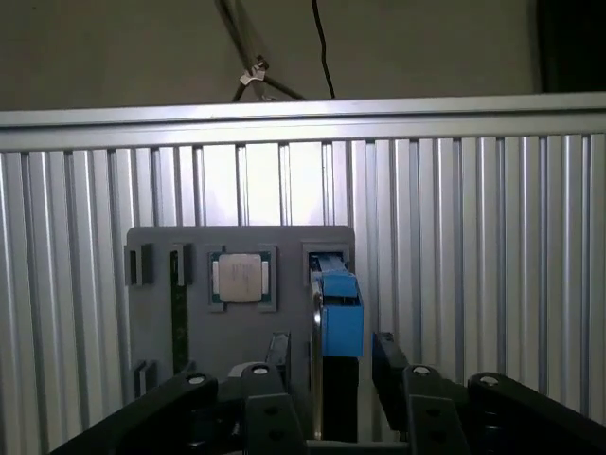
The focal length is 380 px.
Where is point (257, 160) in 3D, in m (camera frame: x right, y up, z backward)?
(-0.042, 0.065, -0.339)

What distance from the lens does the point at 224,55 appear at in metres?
1.08

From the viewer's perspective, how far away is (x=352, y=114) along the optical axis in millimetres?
337

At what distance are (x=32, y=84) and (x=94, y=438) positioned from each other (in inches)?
52.96

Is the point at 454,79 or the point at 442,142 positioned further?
the point at 454,79

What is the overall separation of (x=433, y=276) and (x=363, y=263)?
0.219 feet

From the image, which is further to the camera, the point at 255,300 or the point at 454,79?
the point at 454,79

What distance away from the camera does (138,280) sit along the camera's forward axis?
12.44 inches

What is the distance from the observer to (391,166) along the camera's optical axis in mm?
341

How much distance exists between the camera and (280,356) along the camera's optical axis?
4.90 inches

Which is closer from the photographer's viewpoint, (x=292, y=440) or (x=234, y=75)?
(x=292, y=440)

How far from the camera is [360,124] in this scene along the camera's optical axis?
1.110 feet

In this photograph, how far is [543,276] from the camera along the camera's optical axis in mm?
350

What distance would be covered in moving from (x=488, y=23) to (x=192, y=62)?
852 millimetres

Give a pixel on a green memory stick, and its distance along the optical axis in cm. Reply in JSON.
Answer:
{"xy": [178, 313], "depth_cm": 32.4}

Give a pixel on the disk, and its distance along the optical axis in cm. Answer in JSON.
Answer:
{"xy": [340, 322], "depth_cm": 18.9}

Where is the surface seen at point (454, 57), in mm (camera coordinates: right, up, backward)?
(423, 492, -1044)

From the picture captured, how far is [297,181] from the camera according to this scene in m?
0.34

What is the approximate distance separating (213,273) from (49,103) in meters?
1.10
